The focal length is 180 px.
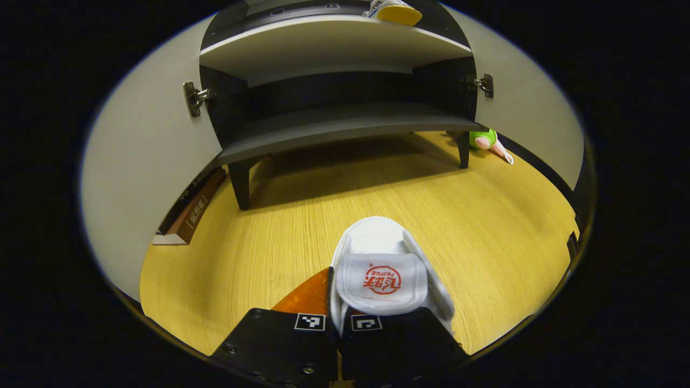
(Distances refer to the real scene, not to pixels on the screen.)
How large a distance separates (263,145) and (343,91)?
0.323 m

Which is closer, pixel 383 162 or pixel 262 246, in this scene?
pixel 262 246

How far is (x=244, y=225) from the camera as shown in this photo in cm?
24.7

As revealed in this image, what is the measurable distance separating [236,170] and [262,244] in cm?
13.4

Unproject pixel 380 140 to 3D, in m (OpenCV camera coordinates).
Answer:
(0.100, -0.173, 0.443)

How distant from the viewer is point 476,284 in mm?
126

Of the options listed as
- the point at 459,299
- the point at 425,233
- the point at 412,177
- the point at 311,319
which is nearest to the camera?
the point at 311,319

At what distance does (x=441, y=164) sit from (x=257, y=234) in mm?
381

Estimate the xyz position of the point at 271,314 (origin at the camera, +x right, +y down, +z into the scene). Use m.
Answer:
(-0.037, 0.068, 0.062)

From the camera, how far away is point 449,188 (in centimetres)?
25.8

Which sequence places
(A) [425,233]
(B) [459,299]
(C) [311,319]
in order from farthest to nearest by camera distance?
(A) [425,233] → (B) [459,299] → (C) [311,319]

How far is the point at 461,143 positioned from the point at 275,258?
0.396 metres

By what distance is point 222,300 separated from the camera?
13.9 centimetres

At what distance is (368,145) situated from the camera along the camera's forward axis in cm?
42.6

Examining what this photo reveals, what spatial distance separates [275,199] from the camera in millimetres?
291

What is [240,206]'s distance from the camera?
0.869 feet

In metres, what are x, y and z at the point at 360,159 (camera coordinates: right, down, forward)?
(0.036, -0.092, 0.370)

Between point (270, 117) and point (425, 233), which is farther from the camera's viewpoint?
point (270, 117)

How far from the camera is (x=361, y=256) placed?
11.9cm

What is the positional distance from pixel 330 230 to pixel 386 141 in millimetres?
331

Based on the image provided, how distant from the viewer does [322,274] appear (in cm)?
12.5

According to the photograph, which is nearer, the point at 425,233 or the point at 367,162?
the point at 425,233

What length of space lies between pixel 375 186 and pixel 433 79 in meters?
0.352
